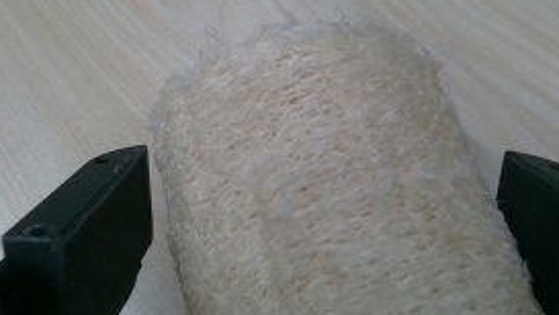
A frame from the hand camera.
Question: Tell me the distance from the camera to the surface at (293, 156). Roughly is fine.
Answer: 71 mm

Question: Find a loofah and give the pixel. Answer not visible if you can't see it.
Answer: (347, 223)

